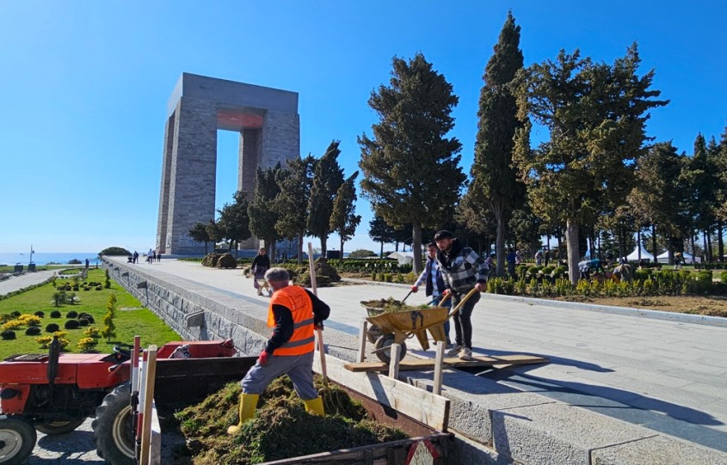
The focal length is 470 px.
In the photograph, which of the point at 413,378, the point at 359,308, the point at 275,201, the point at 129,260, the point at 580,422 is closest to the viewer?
the point at 580,422

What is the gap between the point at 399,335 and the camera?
16.3 feet

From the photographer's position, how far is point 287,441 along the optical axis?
340cm

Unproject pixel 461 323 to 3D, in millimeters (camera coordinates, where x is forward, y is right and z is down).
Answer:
(5496, 1141, 1061)

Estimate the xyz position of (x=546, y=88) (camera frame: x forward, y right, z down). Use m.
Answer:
(14.99, 5.82, -4.56)

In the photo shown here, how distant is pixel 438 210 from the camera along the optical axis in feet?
74.1

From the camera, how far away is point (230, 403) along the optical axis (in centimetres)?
479

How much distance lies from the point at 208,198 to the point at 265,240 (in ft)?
89.8

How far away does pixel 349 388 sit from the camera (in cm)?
462

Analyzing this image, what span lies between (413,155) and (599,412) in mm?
19442

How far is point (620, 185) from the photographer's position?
1447cm

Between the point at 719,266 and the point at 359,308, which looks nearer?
the point at 359,308

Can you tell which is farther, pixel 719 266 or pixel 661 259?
pixel 661 259

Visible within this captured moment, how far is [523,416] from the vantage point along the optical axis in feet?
9.73

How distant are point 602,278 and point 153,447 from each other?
1609 centimetres

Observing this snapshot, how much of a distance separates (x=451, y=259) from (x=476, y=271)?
0.36 metres

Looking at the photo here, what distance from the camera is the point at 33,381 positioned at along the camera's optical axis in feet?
16.4

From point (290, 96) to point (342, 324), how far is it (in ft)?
222

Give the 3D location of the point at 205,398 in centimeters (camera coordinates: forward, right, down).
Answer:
(525, -176, 185)

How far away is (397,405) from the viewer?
3.80 meters

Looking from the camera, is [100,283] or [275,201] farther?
[275,201]

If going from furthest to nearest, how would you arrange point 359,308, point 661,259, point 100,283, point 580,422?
point 661,259, point 100,283, point 359,308, point 580,422

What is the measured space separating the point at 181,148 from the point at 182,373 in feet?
209
